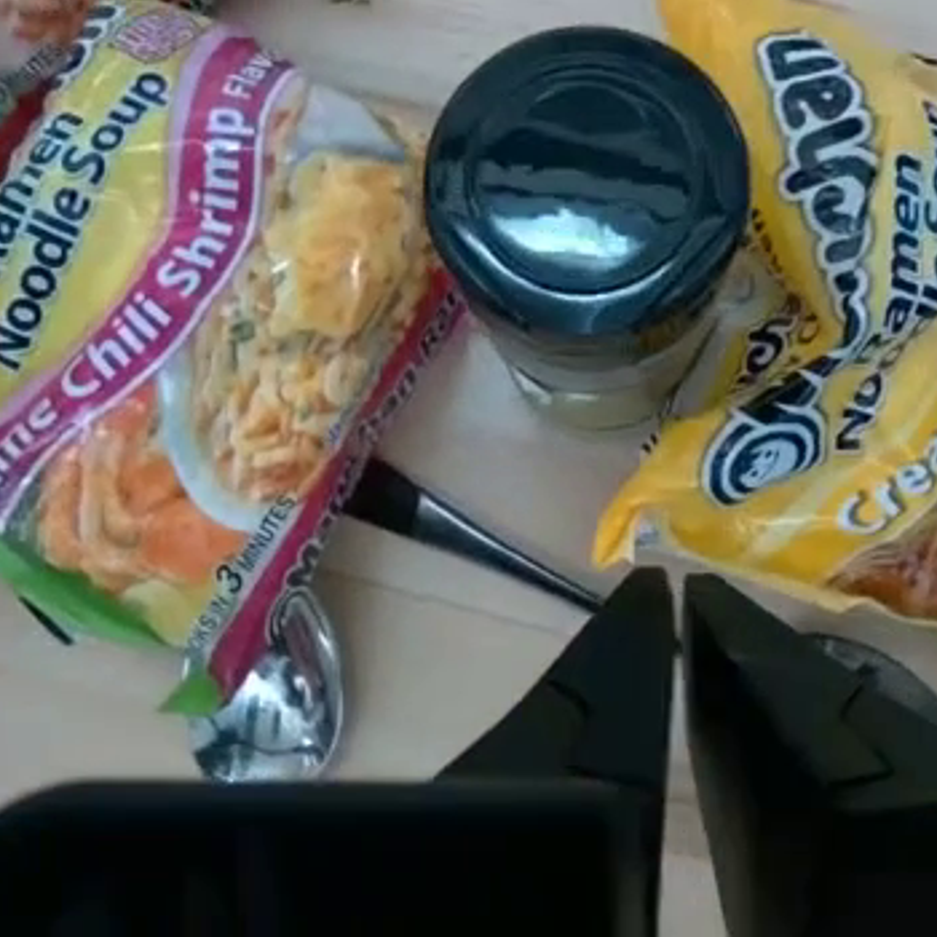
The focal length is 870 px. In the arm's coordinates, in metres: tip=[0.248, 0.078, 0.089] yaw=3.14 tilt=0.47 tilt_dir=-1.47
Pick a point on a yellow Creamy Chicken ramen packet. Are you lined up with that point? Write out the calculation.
Yellow Creamy Chicken ramen packet: pixel (916, 376)
Spot straight below the gripper: (660, 579)
Offset right in the picture ≈ 0.045 m
Offset up in the picture ≈ 0.038 m
Picture right, in the arm's axes = (cos(yaw), sin(yaw)) = (cos(3.14), sin(3.14)) = (-1.000, 0.002)
Picture up, in the arm's axes = (-sin(yaw), cos(yaw)) = (-0.002, -1.000)
Move = offset right * picture right + offset up * picture up = 0.045 * (-1.000, 0.002) + 0.038 * (-0.002, -1.000) = (-0.045, -0.038) m
New position = tip + move = (0.248, 0.078) + (-0.045, -0.038) = (0.203, 0.040) m
Distance to move = sqrt((-0.045)^2 + (-0.038)^2) = 0.059 m
Lined up (within 0.02 m)? 0.059 >= 0.02, so no
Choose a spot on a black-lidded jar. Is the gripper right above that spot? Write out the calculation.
Black-lidded jar: pixel (584, 202)
Spot straight below the gripper: (660, 579)
Offset right in the picture ≈ -0.012 m
Offset up in the picture ≈ 0.052 m
Picture right, in the arm's axes = (cos(yaw), sin(yaw)) = (cos(3.14), sin(3.14)) = (-1.000, 0.002)
Picture up, in the arm's axes = (-sin(yaw), cos(yaw)) = (-0.002, -1.000)
Move = offset right * picture right + offset up * picture up = -0.012 * (-1.000, 0.002) + 0.052 * (-0.002, -1.000) = (0.012, -0.052) m
New position = tip + move = (0.248, 0.078) + (0.012, -0.052) = (0.260, 0.026) m
Distance to move = sqrt(0.012^2 + (-0.052)^2) = 0.053 m
Lined up (within 0.02 m)? 0.053 >= 0.02, so no
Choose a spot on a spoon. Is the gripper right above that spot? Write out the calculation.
Spoon: pixel (277, 694)
Spot straight below the gripper: (660, 579)
Offset right in the picture ≈ -0.083 m
Offset up in the picture ≈ -0.024 m
Picture right, in the arm's axes = (cos(yaw), sin(yaw)) = (cos(3.14), sin(3.14)) = (-1.000, 0.002)
Picture up, in the arm's axes = (-sin(yaw), cos(yaw)) = (-0.002, -1.000)
Move = offset right * picture right + offset up * picture up = -0.083 * (-1.000, 0.002) + (-0.024) * (-0.002, -1.000) = (0.083, 0.024) m
New position = tip + move = (0.248, 0.078) + (0.083, 0.024) = (0.331, 0.102) m
Distance to move = sqrt(0.083^2 + 0.024^2) = 0.086 m
Lined up (within 0.02 m)? 0.086 >= 0.02, so no
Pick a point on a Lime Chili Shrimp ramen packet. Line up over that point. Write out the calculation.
Lime Chili Shrimp ramen packet: pixel (143, 349)
Spot straight below the gripper: (660, 579)
Offset right in the picture ≈ -0.105 m
Offset up in the picture ≈ 0.048 m
Picture right, in the arm's axes = (cos(yaw), sin(yaw)) = (cos(3.14), sin(3.14)) = (-1.000, 0.002)
Picture up, in the arm's axes = (-sin(yaw), cos(yaw)) = (-0.002, -1.000)
Move = offset right * picture right + offset up * picture up = -0.105 * (-1.000, 0.002) + 0.048 * (-0.002, -1.000) = (0.105, -0.048) m
New position = tip + move = (0.248, 0.078) + (0.105, -0.048) = (0.353, 0.030) m
Distance to move = sqrt(0.105^2 + (-0.048)^2) = 0.115 m
Lined up before moving (within 0.02 m)? 0.115 >= 0.02, so no
